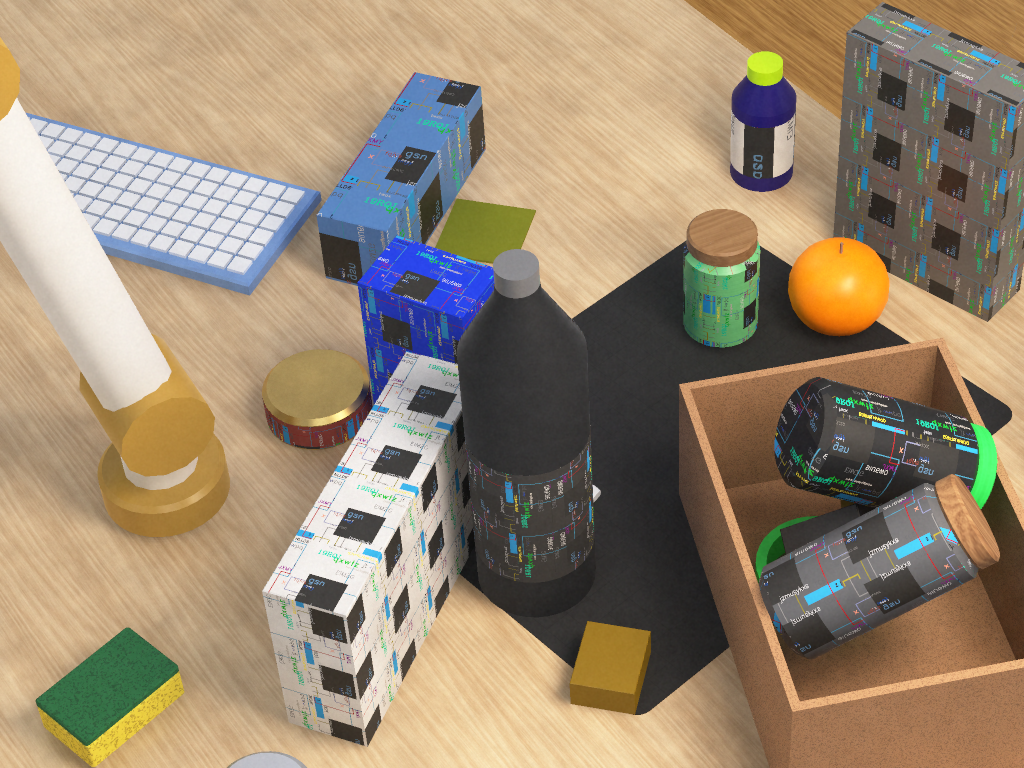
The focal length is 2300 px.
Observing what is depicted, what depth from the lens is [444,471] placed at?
162.6 cm

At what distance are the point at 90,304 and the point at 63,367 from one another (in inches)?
12.37

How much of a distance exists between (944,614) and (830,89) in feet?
5.443

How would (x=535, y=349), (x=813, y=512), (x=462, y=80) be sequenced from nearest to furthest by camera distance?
(x=535, y=349) < (x=813, y=512) < (x=462, y=80)

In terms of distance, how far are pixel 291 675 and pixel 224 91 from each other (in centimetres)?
73.7

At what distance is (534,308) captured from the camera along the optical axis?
4.932ft

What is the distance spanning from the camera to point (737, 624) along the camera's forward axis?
5.282ft

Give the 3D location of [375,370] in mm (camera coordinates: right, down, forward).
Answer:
(-105, -10, 1772)

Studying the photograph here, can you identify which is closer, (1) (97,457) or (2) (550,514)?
(2) (550,514)

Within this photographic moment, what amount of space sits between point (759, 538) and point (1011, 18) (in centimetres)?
178.8

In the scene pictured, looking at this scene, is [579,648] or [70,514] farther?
[70,514]

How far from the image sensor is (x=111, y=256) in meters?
1.986

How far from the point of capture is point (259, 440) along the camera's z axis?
1825mm

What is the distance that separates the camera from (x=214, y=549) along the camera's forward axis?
68.81 inches

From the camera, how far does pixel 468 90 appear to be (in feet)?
6.574

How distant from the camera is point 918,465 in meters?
1.564

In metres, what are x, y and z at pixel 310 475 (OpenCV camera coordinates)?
(-0.157, 0.071, 1.796)
